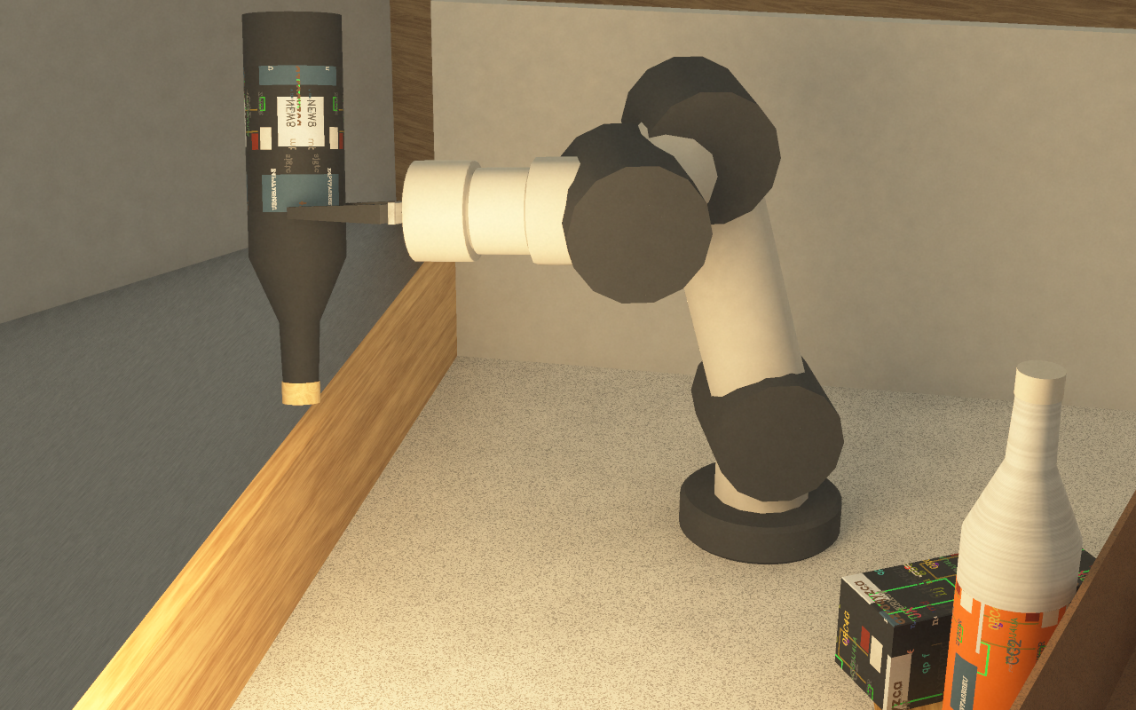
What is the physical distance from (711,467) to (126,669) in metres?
0.618

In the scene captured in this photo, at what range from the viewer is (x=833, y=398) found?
1.784 m

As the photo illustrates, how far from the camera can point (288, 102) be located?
133.0cm

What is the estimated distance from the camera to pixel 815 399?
1.427 m

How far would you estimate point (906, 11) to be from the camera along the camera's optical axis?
3937 millimetres

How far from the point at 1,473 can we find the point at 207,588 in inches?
101.64

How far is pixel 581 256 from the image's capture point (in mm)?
1273

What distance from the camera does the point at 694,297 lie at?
1.422m

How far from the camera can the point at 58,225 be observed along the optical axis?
14.531ft

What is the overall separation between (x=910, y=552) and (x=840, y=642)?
0.652ft

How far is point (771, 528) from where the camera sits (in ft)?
4.787

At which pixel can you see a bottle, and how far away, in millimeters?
(1014, 556), 1103 millimeters

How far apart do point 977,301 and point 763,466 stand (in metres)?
0.416

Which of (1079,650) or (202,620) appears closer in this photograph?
(1079,650)

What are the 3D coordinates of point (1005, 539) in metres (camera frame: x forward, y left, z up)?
(1.106, -0.274, -0.115)

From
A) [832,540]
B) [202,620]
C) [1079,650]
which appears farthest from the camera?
[832,540]

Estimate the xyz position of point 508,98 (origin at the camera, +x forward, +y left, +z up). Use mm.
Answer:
(1760, 59, 256)
